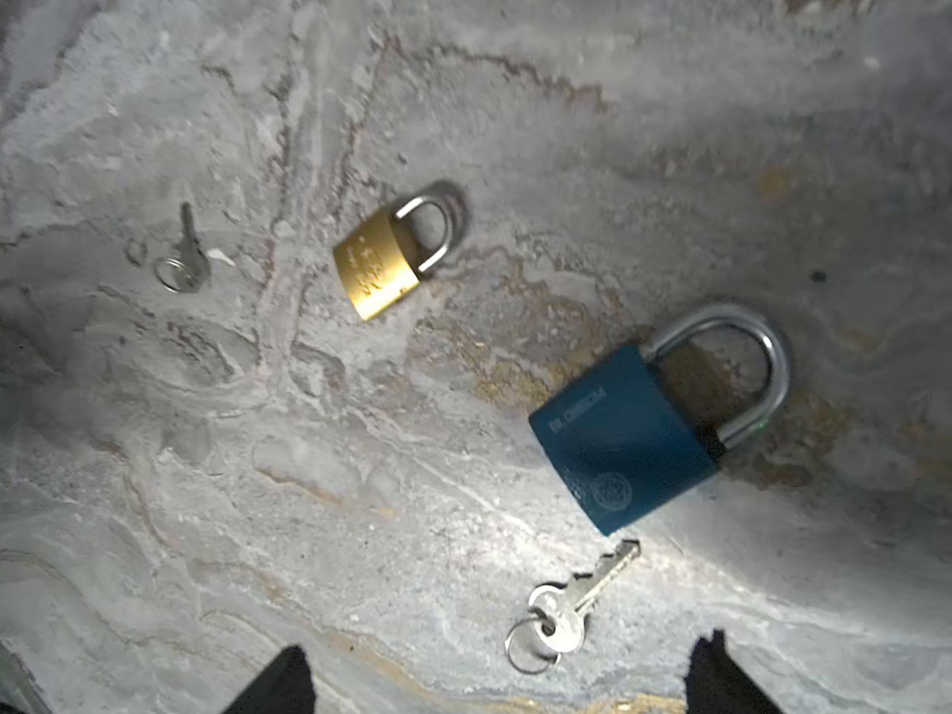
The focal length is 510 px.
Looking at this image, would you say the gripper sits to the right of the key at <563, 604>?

nope

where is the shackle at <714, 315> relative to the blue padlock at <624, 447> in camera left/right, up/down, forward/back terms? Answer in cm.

right 2.1 centimetres; up 3.0 centimetres; back 0.4 centimetres

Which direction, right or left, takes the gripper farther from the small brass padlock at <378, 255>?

right

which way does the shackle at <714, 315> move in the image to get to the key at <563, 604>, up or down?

down

